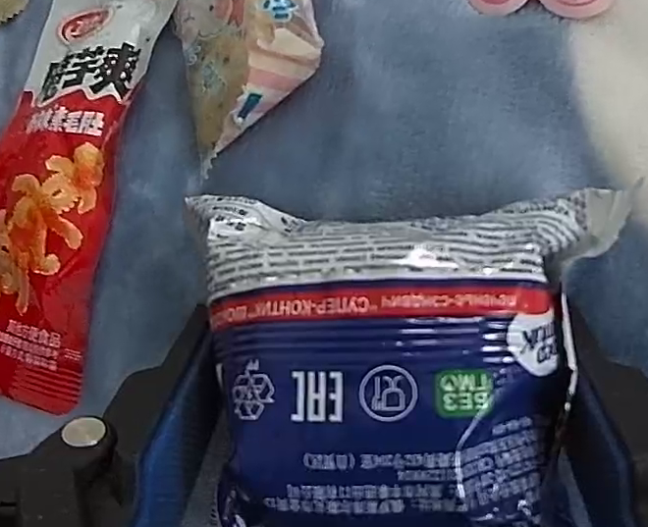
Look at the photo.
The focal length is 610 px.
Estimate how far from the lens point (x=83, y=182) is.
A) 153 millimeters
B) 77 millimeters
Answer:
A) 153 millimeters
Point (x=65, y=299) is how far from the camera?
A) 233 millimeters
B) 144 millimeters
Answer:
B) 144 millimeters
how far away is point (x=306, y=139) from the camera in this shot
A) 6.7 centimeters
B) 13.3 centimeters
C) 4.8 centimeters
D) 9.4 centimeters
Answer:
B) 13.3 centimeters
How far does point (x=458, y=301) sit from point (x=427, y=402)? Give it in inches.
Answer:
0.6 inches
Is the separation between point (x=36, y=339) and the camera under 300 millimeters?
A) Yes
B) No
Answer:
A) Yes
